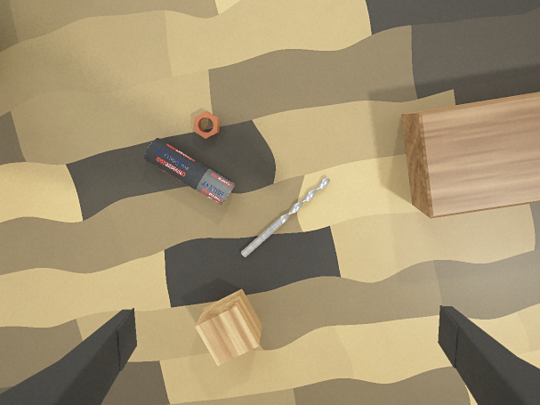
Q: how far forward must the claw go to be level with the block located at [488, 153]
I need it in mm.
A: around 77 mm
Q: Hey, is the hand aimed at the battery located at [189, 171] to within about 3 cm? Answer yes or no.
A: no
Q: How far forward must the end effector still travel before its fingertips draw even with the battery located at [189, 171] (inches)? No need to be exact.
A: around 4 in
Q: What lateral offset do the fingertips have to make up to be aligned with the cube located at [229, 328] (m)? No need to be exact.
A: left: 0.03 m
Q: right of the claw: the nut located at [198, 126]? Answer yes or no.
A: no
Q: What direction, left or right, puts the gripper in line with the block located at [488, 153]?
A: right
